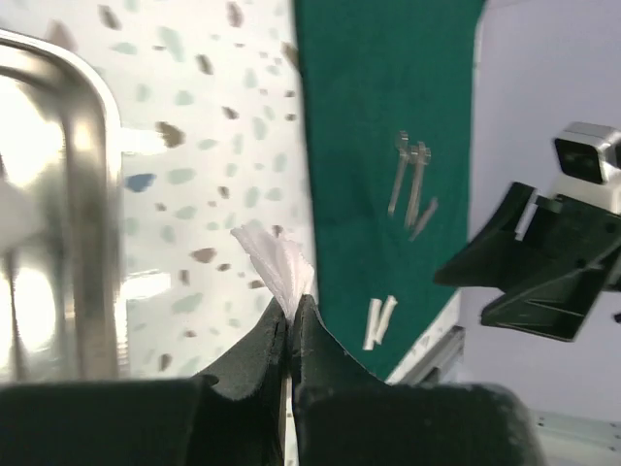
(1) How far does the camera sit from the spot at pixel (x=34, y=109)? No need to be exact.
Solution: 19 cm
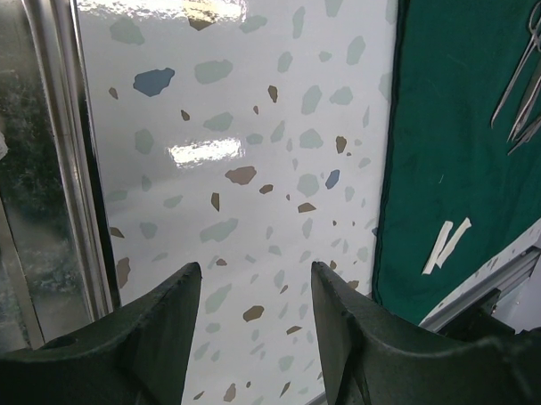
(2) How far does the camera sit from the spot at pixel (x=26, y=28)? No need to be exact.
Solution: 13 cm
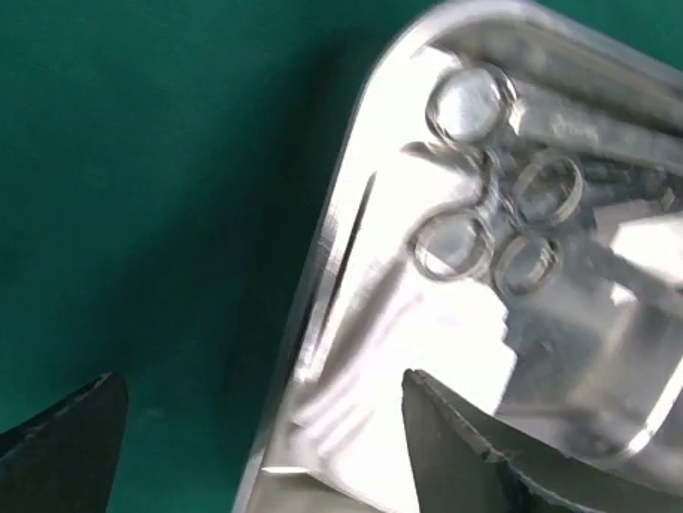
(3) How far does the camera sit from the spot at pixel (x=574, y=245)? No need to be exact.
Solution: 21 cm
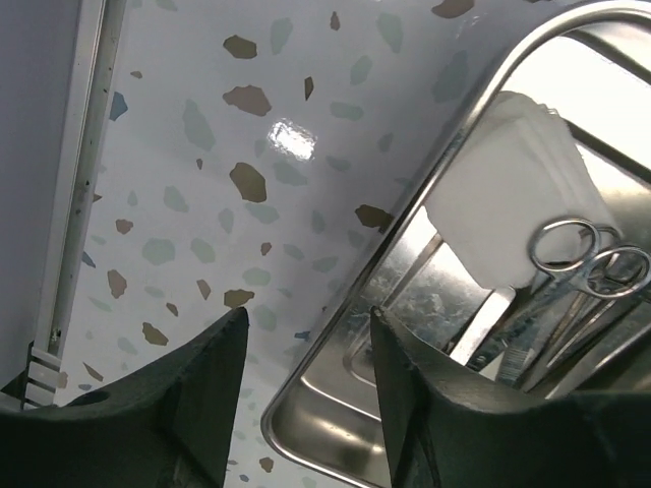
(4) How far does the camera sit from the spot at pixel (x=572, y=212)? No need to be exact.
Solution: 17 cm
